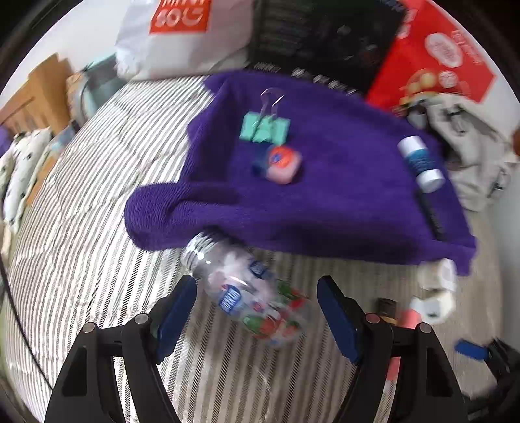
The distance from the camera to the towel at (325,202) is 6.6 inches.
The bottle at (246,293) is approximately 1.4 inches in width.
The camera's distance to the bottle at (246,293) comes out to 3.9 inches.
